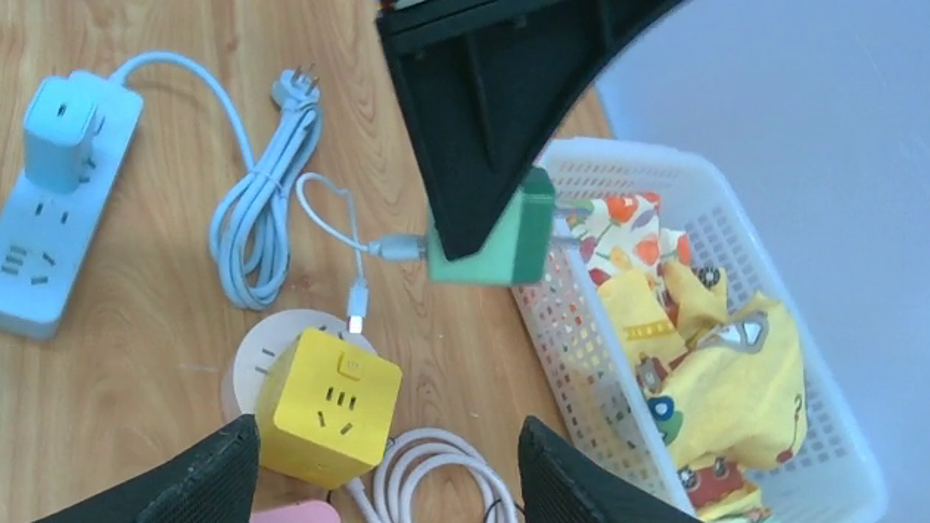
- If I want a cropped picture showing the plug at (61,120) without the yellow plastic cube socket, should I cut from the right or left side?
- right
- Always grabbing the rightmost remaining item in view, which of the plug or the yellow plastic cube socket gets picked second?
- the plug
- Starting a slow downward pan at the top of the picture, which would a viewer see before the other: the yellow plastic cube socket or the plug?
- the plug
